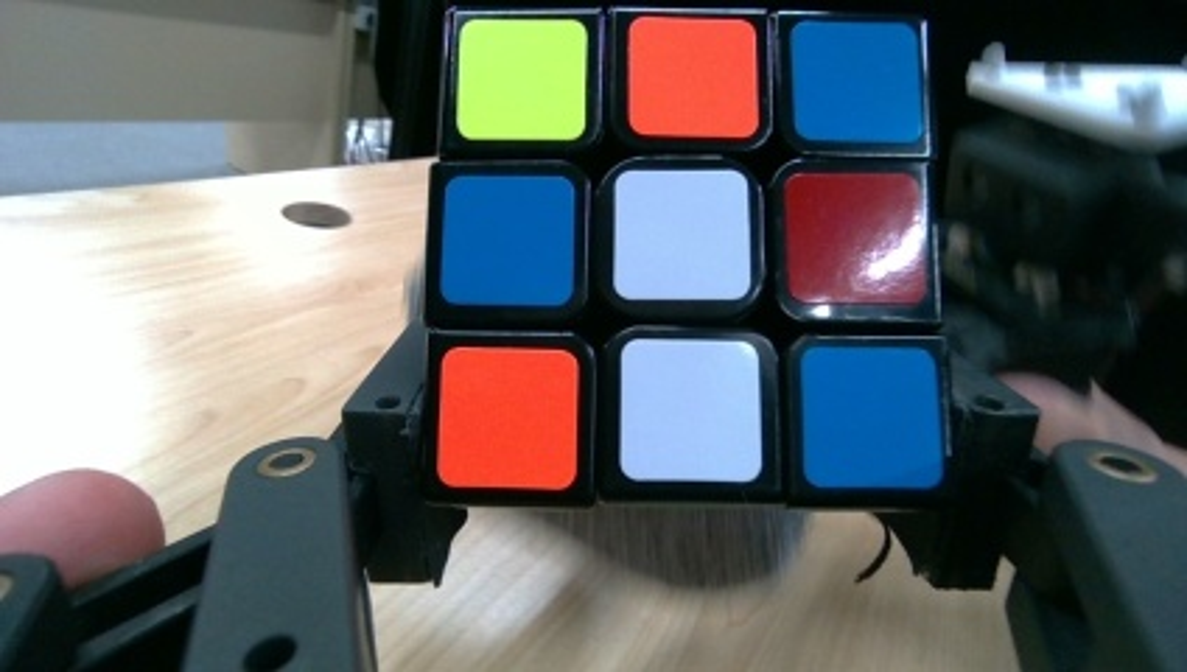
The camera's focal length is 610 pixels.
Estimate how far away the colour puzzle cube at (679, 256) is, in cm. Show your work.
True span: about 6.3 cm
Opposite edges: (426, 256), (933, 256)
Apparent span = 933 - 426 = 507 px
Distance = focal length * true span / apparent span = 610 * 6.3 / 507 = 7.6 cm
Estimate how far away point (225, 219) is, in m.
0.412
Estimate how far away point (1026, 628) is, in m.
0.068
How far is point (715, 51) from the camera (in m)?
0.075
